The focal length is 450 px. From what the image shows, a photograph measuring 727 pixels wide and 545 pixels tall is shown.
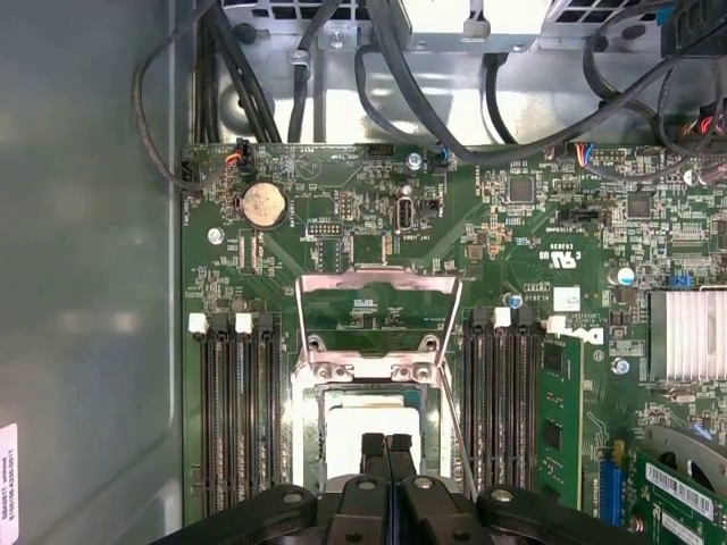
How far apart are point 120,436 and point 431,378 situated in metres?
0.129

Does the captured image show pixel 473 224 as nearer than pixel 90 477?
No

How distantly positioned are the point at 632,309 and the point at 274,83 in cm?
21.0

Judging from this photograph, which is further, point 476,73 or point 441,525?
point 476,73

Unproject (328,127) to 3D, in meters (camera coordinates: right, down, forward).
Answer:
(-0.016, -0.076, 0.229)

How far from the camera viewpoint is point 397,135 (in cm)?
22.5

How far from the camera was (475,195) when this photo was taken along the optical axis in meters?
0.216

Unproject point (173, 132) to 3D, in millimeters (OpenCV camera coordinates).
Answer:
(-87, -67, 208)

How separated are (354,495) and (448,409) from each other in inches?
4.69

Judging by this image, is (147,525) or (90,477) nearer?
(90,477)

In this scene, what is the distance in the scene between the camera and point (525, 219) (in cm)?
21.6

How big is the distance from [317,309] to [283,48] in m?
0.135

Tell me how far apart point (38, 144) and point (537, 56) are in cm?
22.3

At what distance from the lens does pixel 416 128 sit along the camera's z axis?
0.227 m

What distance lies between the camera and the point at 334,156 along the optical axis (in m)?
0.215

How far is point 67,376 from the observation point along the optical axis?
13.2 cm

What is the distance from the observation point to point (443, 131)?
178 mm

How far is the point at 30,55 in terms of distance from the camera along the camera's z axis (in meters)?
0.115

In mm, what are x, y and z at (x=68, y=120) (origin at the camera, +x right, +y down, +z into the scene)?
(-86, -46, 132)

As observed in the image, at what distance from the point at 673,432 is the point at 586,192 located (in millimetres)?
111

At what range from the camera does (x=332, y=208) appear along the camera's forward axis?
215 mm

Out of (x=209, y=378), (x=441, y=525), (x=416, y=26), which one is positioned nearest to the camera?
(x=441, y=525)

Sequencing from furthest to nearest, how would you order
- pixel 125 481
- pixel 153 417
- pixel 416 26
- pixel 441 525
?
pixel 153 417 → pixel 125 481 → pixel 416 26 → pixel 441 525
